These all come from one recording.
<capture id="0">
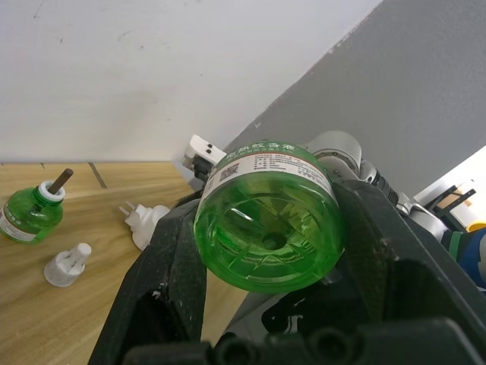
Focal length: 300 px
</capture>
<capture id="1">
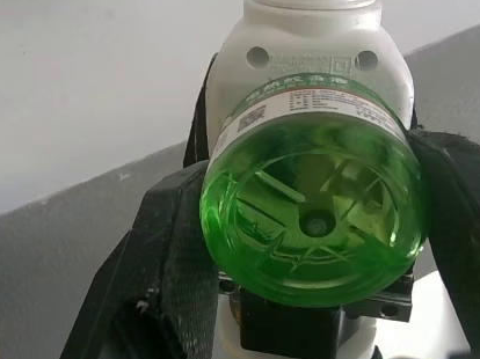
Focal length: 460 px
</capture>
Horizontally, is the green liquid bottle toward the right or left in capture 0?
left
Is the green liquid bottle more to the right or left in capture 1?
right
